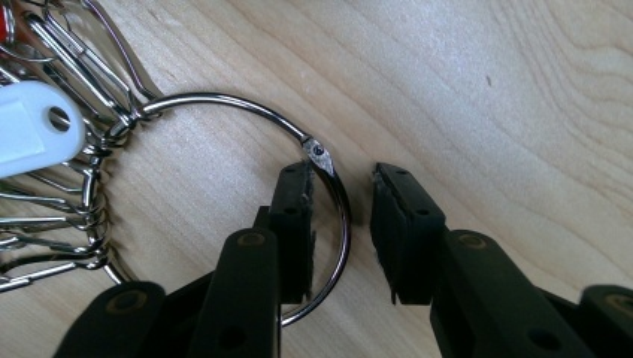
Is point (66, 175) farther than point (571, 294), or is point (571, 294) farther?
point (571, 294)

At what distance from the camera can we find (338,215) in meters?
0.113

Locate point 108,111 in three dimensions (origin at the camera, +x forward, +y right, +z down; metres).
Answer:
(0.098, -0.063, -0.020)

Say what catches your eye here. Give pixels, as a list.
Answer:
- steel ring (344, 218)

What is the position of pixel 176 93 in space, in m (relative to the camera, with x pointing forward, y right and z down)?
(0.100, -0.043, -0.026)

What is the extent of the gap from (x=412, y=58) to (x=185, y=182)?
8.3cm

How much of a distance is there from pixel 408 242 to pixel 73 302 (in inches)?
4.91

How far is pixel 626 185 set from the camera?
0.114 meters

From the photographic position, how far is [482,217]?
0.378ft

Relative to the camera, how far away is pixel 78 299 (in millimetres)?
120

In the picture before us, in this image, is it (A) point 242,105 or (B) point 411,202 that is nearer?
(B) point 411,202

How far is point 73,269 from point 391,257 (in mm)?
111

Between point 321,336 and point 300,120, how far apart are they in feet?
0.280

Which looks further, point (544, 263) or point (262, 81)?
point (544, 263)

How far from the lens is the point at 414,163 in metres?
0.109

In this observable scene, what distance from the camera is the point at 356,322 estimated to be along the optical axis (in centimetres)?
12.7

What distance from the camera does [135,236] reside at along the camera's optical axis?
0.113 m

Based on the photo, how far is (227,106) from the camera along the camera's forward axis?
0.332 ft
